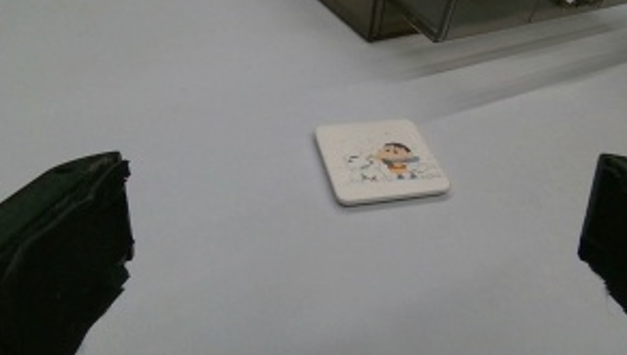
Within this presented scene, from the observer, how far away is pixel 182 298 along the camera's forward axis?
0.589ft

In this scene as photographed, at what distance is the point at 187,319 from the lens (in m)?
0.174

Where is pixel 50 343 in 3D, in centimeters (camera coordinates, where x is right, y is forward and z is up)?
(-3.9, 6.9, -2.4)

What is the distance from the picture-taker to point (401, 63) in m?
0.319

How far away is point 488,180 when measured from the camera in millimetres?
238

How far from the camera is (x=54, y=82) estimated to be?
27.7 cm

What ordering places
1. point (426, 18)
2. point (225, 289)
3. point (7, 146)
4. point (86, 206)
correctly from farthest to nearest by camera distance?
point (426, 18) > point (7, 146) > point (225, 289) > point (86, 206)

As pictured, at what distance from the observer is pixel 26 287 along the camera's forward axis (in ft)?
0.209

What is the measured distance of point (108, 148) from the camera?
238mm

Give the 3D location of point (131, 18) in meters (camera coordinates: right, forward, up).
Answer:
(-0.133, 0.341, 0.117)

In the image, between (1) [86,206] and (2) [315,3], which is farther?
(2) [315,3]

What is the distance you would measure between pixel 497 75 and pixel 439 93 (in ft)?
0.172

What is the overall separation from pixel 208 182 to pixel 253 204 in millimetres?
26

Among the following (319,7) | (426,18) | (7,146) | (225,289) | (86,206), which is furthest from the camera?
(319,7)

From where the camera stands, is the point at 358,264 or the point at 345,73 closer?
the point at 358,264

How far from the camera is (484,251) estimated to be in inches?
8.05

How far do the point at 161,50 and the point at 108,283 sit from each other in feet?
0.847

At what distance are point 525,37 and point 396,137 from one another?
190mm

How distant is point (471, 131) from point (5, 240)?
0.247 metres

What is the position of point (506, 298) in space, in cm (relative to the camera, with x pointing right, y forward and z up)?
(7.9, 18.8, -4.9)

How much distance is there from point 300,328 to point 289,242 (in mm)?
40

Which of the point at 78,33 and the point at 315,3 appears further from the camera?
the point at 315,3

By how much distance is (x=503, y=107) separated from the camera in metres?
0.288
